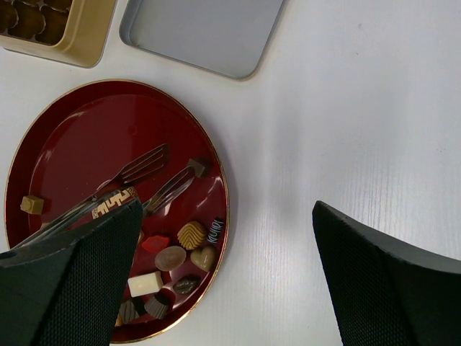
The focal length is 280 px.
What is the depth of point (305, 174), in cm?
29.4
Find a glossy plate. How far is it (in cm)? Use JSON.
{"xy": [106, 122], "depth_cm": 35.4}
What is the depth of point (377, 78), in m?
0.28
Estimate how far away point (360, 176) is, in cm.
28.1
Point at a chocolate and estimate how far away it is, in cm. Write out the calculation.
Position in the image: (186, 285)
Opposite edges: (177, 293), (195, 275)
Apparent span = √((195 − 177)² + (293 − 275)²) = 25 px
Real span ≈ 2.8 cm
Depth = focal length × real span / apparent span = 280 × 2.8 / 25 = 31.4 cm
